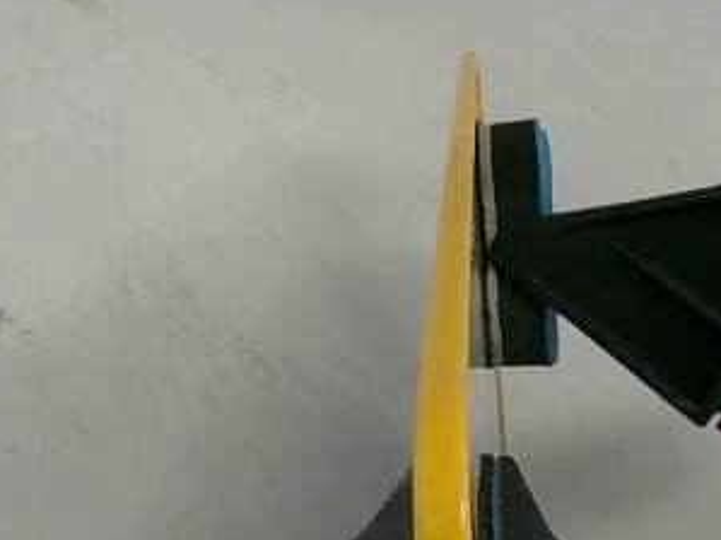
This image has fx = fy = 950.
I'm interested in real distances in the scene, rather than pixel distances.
What's the length of the vector from the point at x=78, y=20 to the point at x=570, y=401? -> 0.288 m
The point at x=579, y=519 is how far from the camera? -> 0.445 m
Which is closer: the point at x=570, y=51, the point at x=78, y=20? -> The point at x=78, y=20
How much further from the camera does the point at x=526, y=51 appear to be than the point at x=34, y=256? -> 0.239 m
What is the direct line distance between the point at x=570, y=51 and the point at x=34, y=256? -> 0.400 m
How far does the point at x=570, y=401 lie from the point of view of this shot? -> 0.481 m
what is distance of the point at x=68, y=6 to the camera -> 0.440 m
